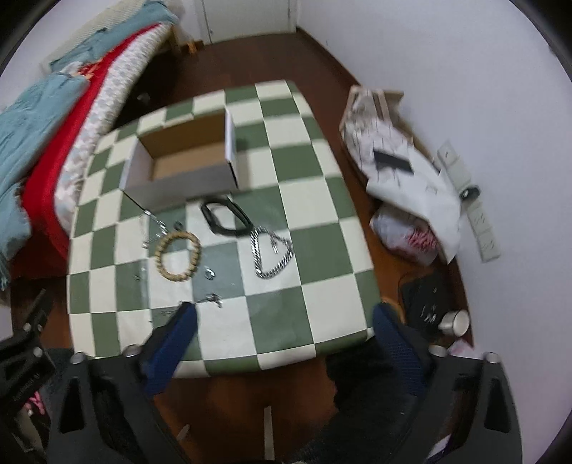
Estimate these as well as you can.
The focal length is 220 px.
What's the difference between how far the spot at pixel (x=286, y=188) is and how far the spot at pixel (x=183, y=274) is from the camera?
Just about 4.9 cm.
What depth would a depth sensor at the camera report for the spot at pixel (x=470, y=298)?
Somewhere near 60.5 cm.
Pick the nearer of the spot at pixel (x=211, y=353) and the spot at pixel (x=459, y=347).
Should be the spot at pixel (x=211, y=353).
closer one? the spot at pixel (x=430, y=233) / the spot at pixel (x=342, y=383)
Going with the spot at pixel (x=342, y=383).
